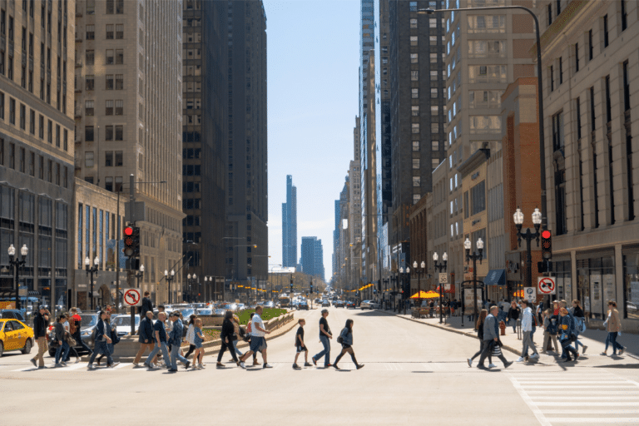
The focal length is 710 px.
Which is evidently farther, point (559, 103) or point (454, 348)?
point (559, 103)

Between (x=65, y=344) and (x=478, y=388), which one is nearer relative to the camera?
(x=478, y=388)

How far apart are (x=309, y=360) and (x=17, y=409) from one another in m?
14.1

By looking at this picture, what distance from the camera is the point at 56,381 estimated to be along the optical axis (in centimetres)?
2016

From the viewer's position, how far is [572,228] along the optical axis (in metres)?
44.6

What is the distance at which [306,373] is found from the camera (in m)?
21.9

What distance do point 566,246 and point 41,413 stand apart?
125ft

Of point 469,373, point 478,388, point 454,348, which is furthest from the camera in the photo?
point 454,348

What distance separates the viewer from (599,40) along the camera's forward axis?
4041 centimetres

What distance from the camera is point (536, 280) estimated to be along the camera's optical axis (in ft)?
184

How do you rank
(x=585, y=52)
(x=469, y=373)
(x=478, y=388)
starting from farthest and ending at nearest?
(x=585, y=52) > (x=469, y=373) > (x=478, y=388)

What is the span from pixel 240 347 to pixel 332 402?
684 inches

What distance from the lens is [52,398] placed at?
16141mm

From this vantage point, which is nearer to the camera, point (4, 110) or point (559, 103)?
point (559, 103)

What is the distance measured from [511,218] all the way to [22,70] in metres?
45.2

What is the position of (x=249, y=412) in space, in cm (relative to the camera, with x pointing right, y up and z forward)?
(-138, -390, 1399)

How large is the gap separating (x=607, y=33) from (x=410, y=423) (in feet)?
111

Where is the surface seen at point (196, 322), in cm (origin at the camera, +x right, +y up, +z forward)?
(-415, -370, 2416)

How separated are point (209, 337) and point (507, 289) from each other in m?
37.3

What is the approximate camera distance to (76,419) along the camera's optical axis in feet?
43.1

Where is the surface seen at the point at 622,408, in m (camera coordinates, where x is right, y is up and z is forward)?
(5.99, -3.85, 14.11)

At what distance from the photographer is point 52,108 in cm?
7025

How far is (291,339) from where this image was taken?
41375 millimetres
